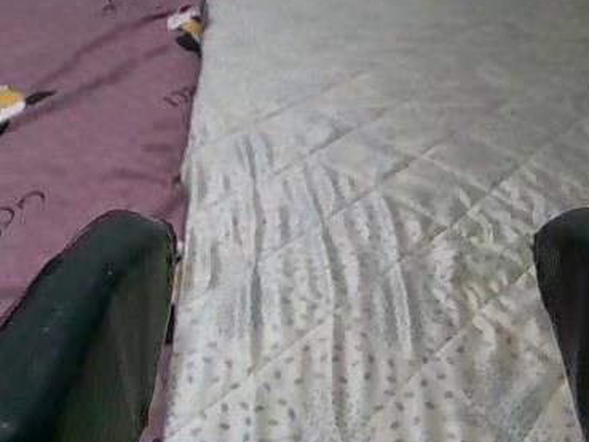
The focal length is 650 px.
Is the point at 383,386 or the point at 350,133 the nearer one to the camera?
the point at 383,386

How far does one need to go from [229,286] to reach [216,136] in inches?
9.78

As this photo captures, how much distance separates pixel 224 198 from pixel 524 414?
0.35 m

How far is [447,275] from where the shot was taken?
2.055 ft

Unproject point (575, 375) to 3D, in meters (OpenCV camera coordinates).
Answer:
(0.041, 0.022, 0.094)

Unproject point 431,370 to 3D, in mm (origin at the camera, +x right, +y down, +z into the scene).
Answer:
(113, 123, 537)

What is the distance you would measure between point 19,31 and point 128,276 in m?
0.91

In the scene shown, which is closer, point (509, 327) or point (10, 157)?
point (509, 327)

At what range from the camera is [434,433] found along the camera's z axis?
0.49 meters

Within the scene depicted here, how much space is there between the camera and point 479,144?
820 millimetres

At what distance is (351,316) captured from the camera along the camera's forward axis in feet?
1.89

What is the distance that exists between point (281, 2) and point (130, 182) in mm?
596

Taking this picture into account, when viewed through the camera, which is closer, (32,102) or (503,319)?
(503,319)

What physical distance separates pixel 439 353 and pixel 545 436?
0.10m

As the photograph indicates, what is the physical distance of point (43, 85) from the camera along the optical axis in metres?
0.78

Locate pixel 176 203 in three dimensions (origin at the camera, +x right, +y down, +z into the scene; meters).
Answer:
(-0.118, -0.018, 0.654)

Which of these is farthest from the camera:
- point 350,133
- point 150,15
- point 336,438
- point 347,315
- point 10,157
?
point 150,15

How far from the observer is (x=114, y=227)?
8.9 centimetres

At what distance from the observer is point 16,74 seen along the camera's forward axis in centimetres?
79.8

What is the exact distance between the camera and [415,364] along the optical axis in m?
0.54

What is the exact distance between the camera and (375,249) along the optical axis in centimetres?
64.6

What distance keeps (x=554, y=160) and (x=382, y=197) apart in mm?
254

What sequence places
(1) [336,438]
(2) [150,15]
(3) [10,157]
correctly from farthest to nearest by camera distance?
(2) [150,15], (3) [10,157], (1) [336,438]
